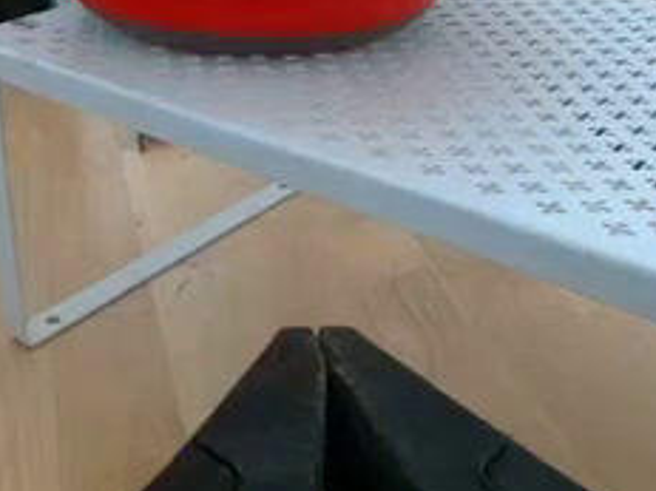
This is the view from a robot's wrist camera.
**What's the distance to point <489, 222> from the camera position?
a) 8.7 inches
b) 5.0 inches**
a

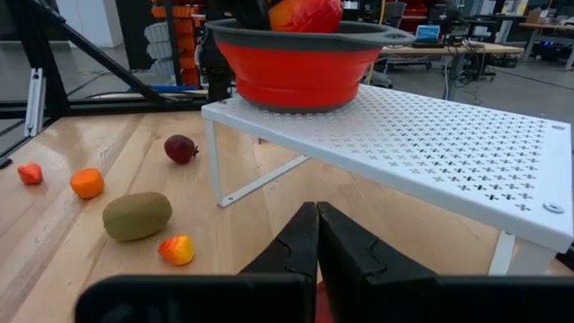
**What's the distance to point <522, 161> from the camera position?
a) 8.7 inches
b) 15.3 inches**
a

